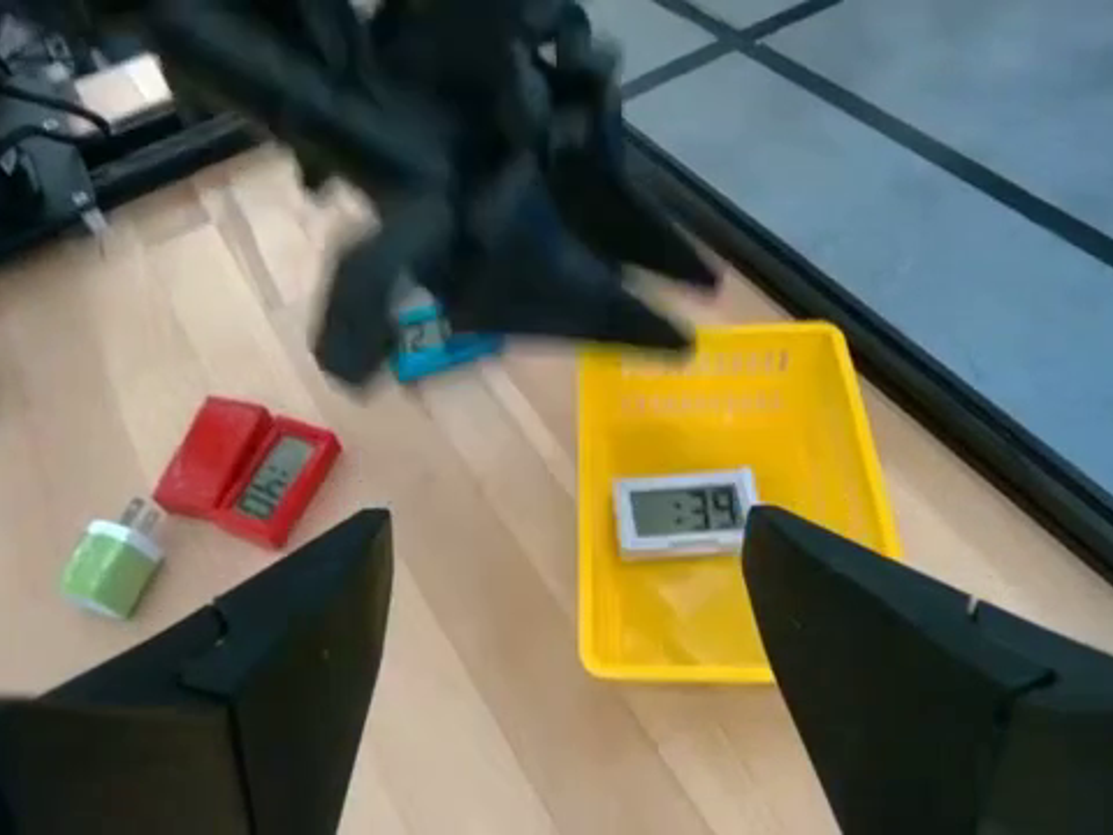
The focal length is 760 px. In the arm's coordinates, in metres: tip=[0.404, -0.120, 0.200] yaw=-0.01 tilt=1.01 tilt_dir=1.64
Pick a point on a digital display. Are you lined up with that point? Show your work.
Digital display: pixel (682, 511)
Spot straight below the gripper: (606, 804)
Error right in the image ≈ 0.040 m
Error up in the image ≈ 0.109 m
Image right, in the arm's axes = (cos(yaw), sin(yaw)) = (cos(-0.01), sin(-0.01)) = (1.000, -0.010)
Image up, in the arm's axes = (-sin(yaw), cos(yaw)) = (0.010, 1.000)
Move = error right · image right + error up · image up = 0.040 · (1.000, -0.010) + 0.109 · (0.010, 1.000) = (0.041, 0.109) m
New position = tip + move = (0.404, -0.120) + (0.041, 0.109) = (0.445, -0.011) m
Length of the move = √(0.041² + 0.109²) = 0.116 m
Lined up (within 0.02 m)? 0.116 ≥ 0.02, so no
